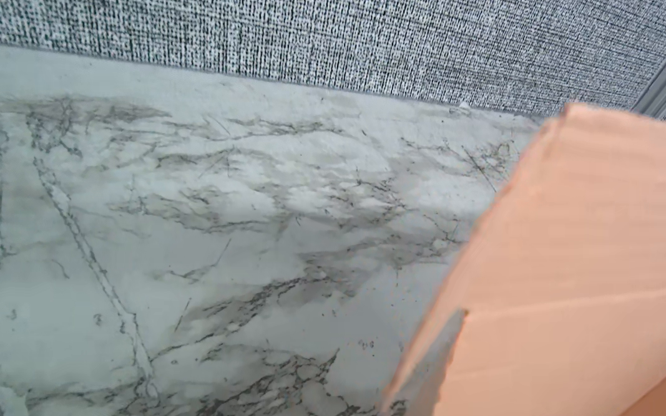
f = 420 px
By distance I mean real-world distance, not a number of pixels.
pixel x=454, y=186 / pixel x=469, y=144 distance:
8.6 centimeters.
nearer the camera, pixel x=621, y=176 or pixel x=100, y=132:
Pixel x=621, y=176.
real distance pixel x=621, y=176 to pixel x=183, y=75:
39.1 centimeters.
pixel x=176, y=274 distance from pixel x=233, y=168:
9.9 centimeters.
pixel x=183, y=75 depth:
39.8 centimeters.
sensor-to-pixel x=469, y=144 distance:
45.6 centimeters.
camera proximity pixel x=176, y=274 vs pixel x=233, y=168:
Pixel x=176, y=274.
